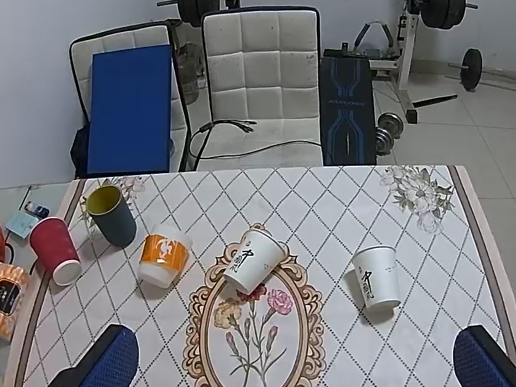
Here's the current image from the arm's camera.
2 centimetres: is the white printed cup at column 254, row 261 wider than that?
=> yes
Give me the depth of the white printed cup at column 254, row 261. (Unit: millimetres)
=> Looks like 559 millimetres.
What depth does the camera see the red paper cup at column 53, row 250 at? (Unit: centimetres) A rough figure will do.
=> Approximately 56 centimetres.
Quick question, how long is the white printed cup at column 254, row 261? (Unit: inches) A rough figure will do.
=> It comes to about 4 inches.
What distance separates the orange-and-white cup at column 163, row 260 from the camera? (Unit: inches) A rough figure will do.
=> Estimated at 22 inches.
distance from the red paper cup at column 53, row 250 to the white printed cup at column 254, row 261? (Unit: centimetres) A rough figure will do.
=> Close to 36 centimetres.
